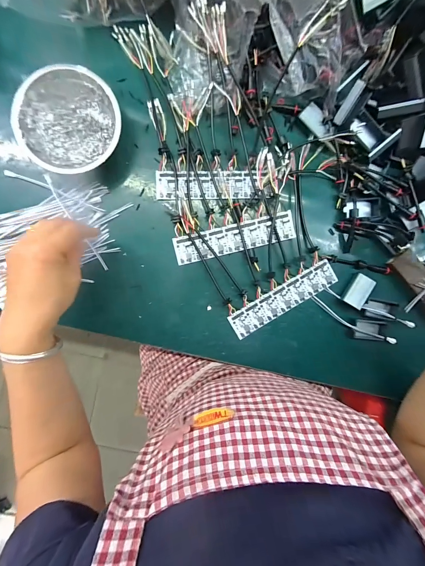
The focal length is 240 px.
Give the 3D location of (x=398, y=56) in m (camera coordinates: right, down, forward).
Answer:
(0.230, -0.280, 0.303)

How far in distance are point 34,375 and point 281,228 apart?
0.367 meters

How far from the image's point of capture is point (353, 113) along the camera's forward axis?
1.111ft

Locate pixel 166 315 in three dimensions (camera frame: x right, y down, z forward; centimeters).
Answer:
(-6.9, 4.9, 36.6)

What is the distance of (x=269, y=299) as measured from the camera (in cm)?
37.3

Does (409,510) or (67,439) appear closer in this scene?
(409,510)

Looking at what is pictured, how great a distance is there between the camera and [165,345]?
370 mm

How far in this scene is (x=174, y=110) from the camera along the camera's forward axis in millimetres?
337

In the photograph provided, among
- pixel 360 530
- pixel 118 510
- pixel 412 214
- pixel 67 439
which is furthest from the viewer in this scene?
pixel 412 214

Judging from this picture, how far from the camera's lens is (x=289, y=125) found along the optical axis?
359mm

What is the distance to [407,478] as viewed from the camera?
0.651 feet

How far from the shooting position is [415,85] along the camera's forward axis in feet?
0.991

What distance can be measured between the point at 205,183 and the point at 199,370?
0.307 m

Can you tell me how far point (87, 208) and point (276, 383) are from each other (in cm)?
34.5

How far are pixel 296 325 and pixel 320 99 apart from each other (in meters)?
0.321

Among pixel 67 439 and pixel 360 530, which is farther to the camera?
pixel 67 439

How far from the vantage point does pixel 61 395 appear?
0.318 metres

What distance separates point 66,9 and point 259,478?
552 millimetres

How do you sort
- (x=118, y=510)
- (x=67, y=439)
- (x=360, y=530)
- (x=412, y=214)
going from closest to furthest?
(x=360, y=530) → (x=118, y=510) → (x=67, y=439) → (x=412, y=214)

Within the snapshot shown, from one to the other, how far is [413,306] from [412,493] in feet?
0.895

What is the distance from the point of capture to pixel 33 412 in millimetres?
289

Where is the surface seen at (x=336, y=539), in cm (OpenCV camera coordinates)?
(8.1, 16.7, 15.9)

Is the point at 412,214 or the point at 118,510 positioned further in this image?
the point at 412,214
